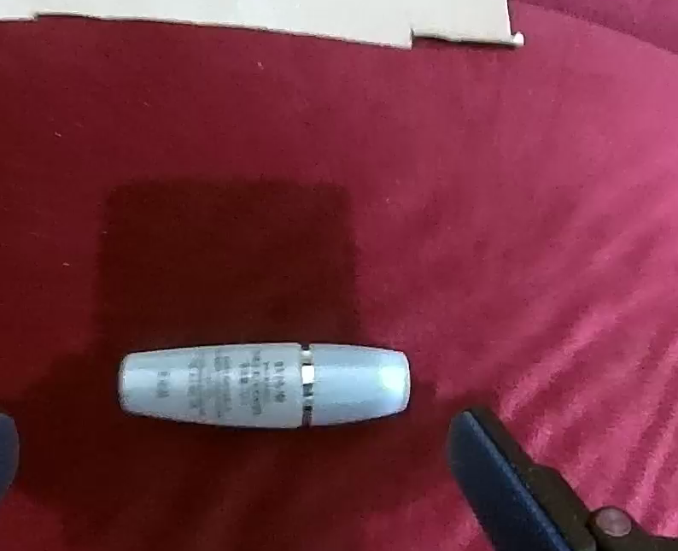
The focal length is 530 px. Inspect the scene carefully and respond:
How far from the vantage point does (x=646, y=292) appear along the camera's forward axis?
0.22 m

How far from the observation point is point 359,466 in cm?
16.9

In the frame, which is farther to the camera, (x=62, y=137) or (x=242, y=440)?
(x=62, y=137)

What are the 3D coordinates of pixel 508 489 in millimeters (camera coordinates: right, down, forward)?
(33, 40, 90)

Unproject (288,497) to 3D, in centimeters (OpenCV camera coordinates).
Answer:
(-1.4, 7.3, 16.1)

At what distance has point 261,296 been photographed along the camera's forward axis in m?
0.18

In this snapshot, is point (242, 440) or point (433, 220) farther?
point (433, 220)

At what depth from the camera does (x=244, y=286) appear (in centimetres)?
18.2

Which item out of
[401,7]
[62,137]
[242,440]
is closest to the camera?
[242,440]

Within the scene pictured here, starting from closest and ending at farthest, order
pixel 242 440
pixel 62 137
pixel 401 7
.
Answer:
pixel 242 440
pixel 62 137
pixel 401 7

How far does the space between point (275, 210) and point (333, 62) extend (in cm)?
8.2

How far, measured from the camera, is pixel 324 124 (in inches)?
8.34

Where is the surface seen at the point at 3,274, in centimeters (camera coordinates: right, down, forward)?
(-12.2, 0.0, 16.5)

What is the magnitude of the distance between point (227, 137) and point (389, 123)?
6.9cm

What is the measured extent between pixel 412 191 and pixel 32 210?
15.0 centimetres

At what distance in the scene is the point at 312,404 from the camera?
151mm

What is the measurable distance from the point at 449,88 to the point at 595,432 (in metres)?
0.16

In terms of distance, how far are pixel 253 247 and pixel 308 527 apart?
100 millimetres

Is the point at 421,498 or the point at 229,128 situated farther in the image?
the point at 229,128

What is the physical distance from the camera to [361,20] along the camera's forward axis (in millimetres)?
236

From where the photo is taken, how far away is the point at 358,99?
8.66 inches

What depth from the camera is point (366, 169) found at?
20.7cm

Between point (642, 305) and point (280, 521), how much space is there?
7.05 inches
